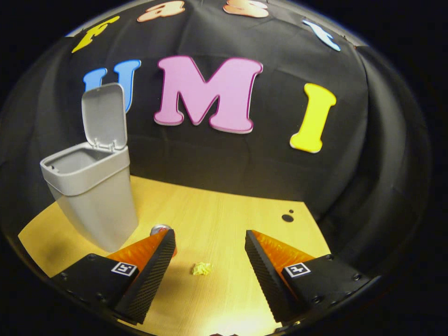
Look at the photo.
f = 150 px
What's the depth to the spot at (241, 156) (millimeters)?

approx. 552 mm

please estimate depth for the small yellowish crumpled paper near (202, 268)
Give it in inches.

approx. 11.5 in

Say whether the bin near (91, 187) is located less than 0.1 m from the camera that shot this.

no

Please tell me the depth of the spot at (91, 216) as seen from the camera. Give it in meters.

approx. 0.200 m

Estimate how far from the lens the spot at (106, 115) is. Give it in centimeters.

approx. 26.5 cm

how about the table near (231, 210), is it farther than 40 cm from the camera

yes

